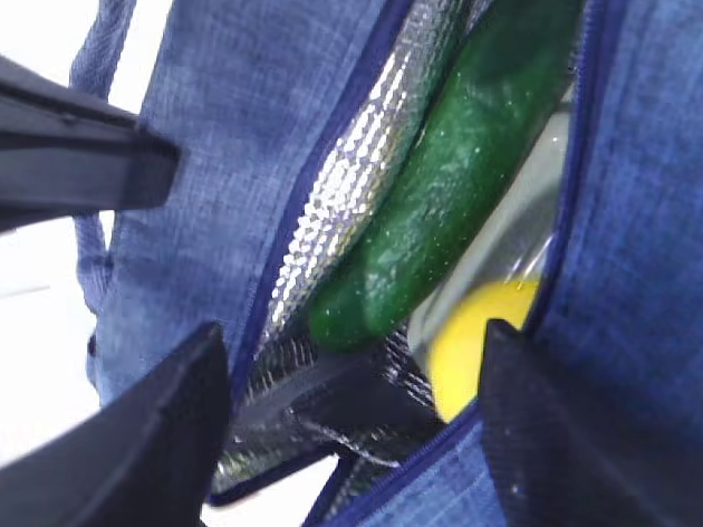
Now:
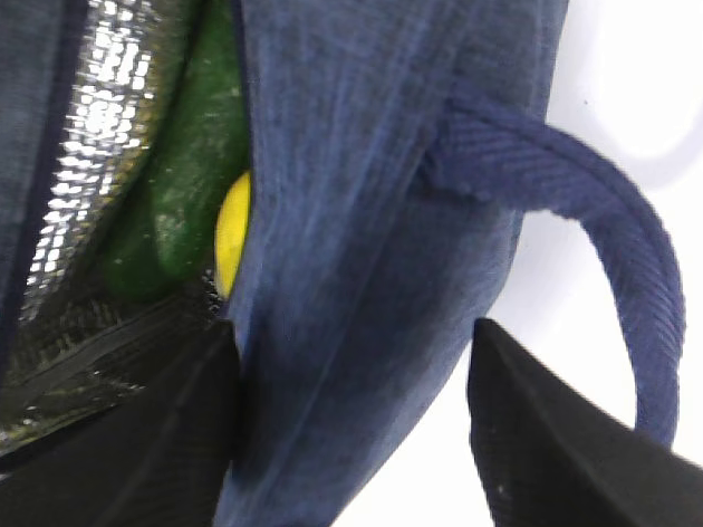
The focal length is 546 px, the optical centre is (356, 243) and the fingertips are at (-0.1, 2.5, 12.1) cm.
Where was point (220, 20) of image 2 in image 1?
[460, 95]
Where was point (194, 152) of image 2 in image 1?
[416, 219]
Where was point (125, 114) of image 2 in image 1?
[358, 182]
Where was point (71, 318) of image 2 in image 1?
[275, 357]
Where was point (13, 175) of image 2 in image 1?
[259, 235]
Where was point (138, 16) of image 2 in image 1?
[387, 93]
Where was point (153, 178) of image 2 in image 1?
[372, 238]
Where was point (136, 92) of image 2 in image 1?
[371, 162]
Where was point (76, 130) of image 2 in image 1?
[314, 194]
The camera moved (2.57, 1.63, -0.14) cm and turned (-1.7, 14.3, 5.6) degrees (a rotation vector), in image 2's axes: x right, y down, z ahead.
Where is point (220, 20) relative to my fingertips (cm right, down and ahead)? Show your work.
In image 1: (460, 95)
Lens distortion: small
With the camera's turn undone = (460, 95) rotated by (1.7, -14.3, -5.6) degrees = (307, 77)
Shift in x = 307 - 220 = 87 px
Pixels from centre = 307 - 356 = -49 px
Depth = (focal length * move right - pixels from centre * move ahead) / shift = (546 * 2.57 - (-49) * (-0.14)) / 87 = (1403.22 - 6.86) / 87 = 1396.36 / 87 = 16.1 cm
Right of the camera = (x - centre x) * depth / focal length = (220 - 356) * 16.1 / 546 = -4.0 cm
Down from the camera = (y - centre y) * depth / focal length = (20 - 243) * 16.1 / 546 = -6.6 cm
From the fingertips = (right, down, depth) - fingertips = (-4.0, -6.6, 16.1) - (-0.1, 2.5, 12.1) = (-3.9, -9.1, 4.0) cm
Between the fingers? no
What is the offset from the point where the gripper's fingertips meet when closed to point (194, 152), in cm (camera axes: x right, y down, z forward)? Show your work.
In image 1: (416, 219)
Lens distortion: small
With the camera's turn undone = (416, 219) rotated by (1.7, -14.3, -5.6) degrees = (276, 203)
Shift in x = 276 - 194 = 82 px
Pixels from centre = 276 - 356 = -80 px
Depth = (focal length * move right - pixels from centre * move ahead) / shift = (546 * 2.57 - (-80) * (-0.14)) / 82 = (1403.22 - 11.2) / 82 = 1392.02 / 82 = 17.0 cm
Right of the camera = (x - centre x) * depth / focal length = (194 - 356) * 17.0 / 546 = -5.0 cm
Down from the camera = (y - centre y) * depth / focal length = (152 - 243) * 17.0 / 546 = -2.8 cm
From the fingertips = (right, down, depth) - fingertips = (-5.0, -2.8, 17.0) - (-0.1, 2.5, 12.1) = (-4.9, -5.3, 4.9) cm
Between the fingers? no
